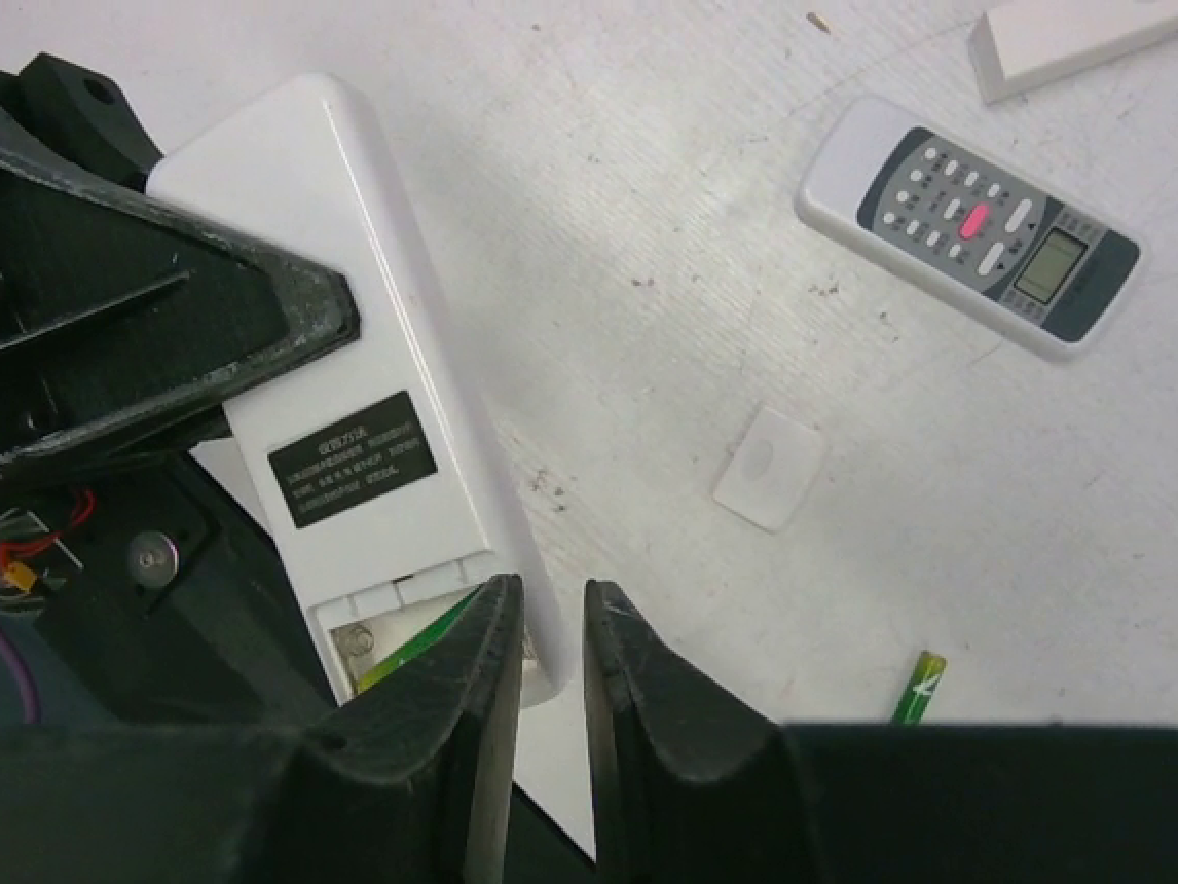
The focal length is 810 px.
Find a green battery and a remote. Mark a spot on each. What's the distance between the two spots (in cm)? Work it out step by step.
Green battery: at (928, 673), depth ≈ 34.3 cm
Remote: at (928, 206), depth ≈ 32.2 cm
Gap across the image ≈ 19.2 cm
Depth gap = 34.3 − 32.2 = 2.1 cm
Straight-line distance = √(gap across the image² + depth gap²) = √(19.2² + 2.1²) = 19.3 cm
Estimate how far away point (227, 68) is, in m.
0.398
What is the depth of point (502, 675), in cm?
10.7
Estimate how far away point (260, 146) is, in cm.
15.3
